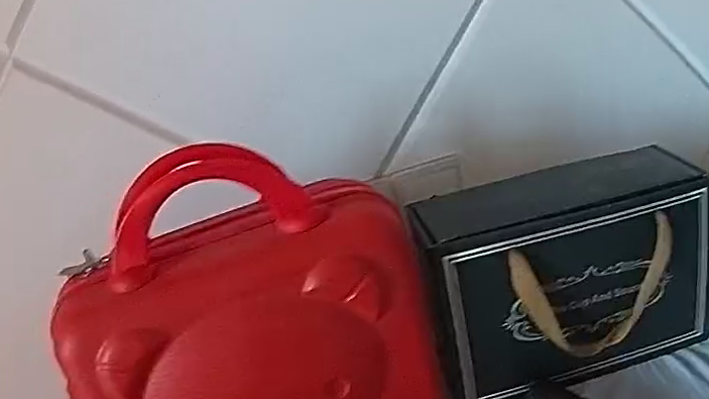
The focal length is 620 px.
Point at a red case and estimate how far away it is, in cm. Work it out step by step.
Pixel: (250, 354)
Opposite edges: (65, 377), (414, 257)
Apparent size = sqrt((414 - 65)^2 + (377 - 257)^2) = 369 px
Actual size ≈ 27.6 cm
Depth = focal length * actual size / apparent size = 620 * 27.6 / 369 = 46.4 cm
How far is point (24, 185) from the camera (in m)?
0.618
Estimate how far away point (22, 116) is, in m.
0.589
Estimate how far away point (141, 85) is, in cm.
60.0
